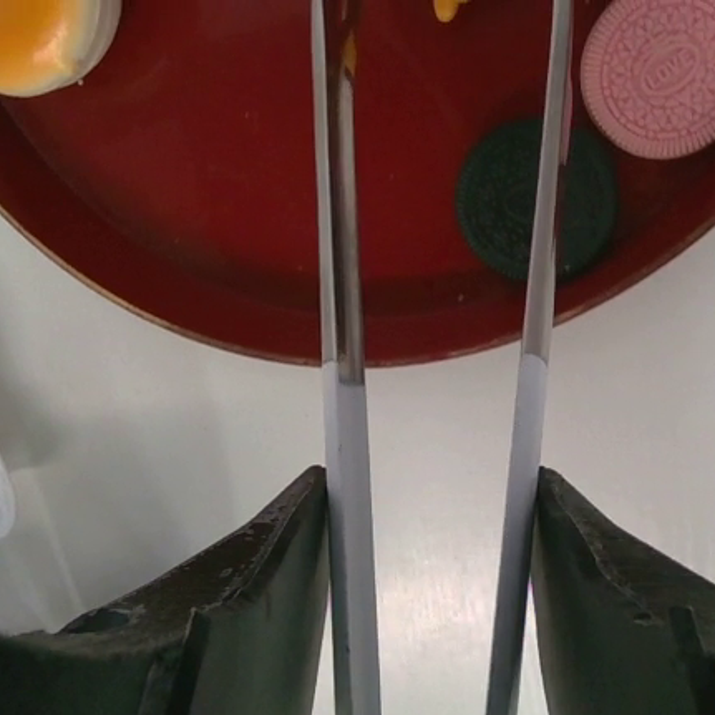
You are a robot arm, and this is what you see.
### Should the gripper head right in the camera's view if it wants to get sideways closer to the pink biscuit?
yes

### Would the pink biscuit sit on the right once the photo is rotated through 180 degrees?
no

